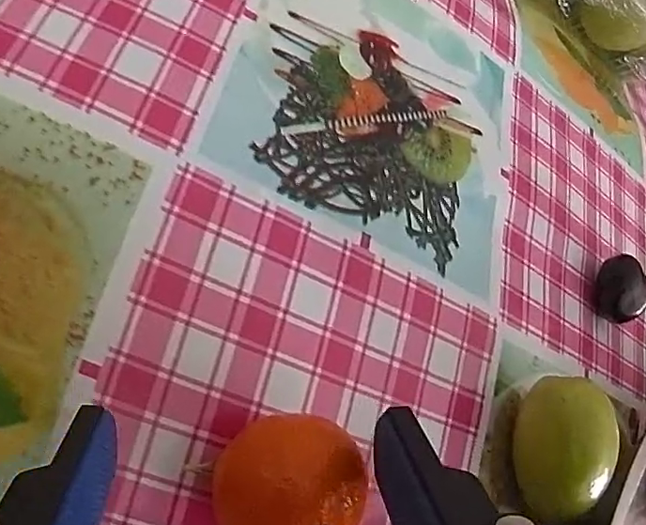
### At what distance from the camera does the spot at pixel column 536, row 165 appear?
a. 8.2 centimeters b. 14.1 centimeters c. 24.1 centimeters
c.

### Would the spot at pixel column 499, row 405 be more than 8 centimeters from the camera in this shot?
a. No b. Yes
b.

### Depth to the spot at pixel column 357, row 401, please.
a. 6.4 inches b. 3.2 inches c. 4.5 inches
a.

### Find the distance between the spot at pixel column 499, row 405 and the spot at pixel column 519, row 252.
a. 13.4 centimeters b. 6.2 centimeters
b.

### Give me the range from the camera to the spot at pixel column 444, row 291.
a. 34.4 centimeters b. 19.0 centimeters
b.

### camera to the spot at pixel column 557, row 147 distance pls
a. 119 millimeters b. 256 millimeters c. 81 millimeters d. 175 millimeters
b.

